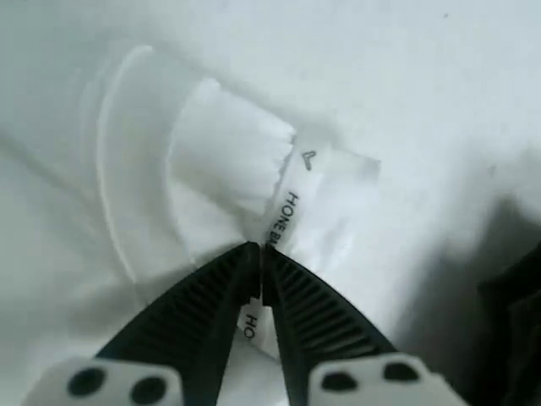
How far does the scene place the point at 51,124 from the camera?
114 millimetres

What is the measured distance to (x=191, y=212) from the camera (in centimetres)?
12.0

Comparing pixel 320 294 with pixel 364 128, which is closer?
pixel 320 294

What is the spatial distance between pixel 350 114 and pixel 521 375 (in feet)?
0.318

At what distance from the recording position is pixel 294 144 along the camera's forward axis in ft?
0.392

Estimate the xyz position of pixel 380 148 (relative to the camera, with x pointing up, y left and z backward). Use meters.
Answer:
(0.020, -0.037, -0.136)

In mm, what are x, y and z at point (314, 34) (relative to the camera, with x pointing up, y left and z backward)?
(57, -12, -130)

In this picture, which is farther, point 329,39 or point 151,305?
point 329,39

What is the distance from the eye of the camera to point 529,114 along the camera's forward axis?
0.490ft

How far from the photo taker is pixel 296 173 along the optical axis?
0.120 meters

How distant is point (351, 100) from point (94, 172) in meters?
0.087

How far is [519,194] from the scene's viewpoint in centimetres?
15.0

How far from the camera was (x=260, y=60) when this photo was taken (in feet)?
0.414

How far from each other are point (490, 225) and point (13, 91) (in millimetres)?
168

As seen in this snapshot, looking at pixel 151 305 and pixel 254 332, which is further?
pixel 254 332

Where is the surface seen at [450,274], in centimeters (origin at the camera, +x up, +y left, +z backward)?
(-2.7, -6.5, -14.5)

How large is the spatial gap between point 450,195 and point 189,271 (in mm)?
99

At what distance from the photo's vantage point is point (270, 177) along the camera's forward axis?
0.118 meters

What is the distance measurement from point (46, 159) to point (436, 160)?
0.427 feet

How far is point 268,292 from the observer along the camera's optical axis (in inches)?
4.70
